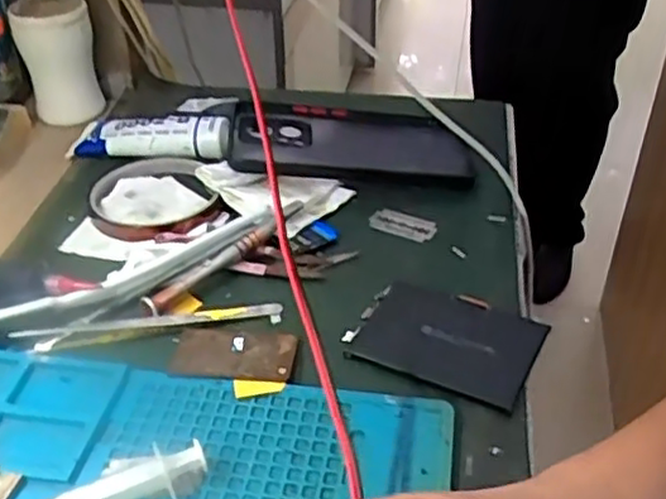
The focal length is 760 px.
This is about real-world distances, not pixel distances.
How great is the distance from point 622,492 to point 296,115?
367 millimetres

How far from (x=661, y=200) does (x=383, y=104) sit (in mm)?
720

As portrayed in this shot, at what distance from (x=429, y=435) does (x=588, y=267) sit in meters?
1.251

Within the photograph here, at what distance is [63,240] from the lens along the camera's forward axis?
1.555 ft

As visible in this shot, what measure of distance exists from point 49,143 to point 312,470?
356 millimetres

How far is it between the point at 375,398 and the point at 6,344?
186mm

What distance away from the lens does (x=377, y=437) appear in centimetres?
33.9

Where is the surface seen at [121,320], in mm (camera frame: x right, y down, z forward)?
(-109, 37, 397)

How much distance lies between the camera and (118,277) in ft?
1.396

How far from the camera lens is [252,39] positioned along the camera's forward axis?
1.285 metres

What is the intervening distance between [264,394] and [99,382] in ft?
0.264

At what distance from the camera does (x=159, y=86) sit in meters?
0.625

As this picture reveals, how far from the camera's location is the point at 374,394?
0.356 meters

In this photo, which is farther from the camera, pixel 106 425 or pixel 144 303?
pixel 144 303

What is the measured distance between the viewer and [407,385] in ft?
1.182

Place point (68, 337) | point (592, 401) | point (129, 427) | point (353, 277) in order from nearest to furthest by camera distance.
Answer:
point (129, 427)
point (68, 337)
point (353, 277)
point (592, 401)

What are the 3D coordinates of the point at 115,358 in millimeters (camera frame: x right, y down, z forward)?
(-108, 54, 381)

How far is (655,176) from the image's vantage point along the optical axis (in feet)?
3.765

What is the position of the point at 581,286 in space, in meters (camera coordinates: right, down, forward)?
(0.485, 0.072, 1.472)

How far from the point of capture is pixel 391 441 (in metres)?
0.336

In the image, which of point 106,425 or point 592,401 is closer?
point 106,425

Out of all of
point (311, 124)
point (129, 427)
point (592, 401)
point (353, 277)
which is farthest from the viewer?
point (592, 401)

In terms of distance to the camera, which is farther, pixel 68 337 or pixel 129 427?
pixel 68 337
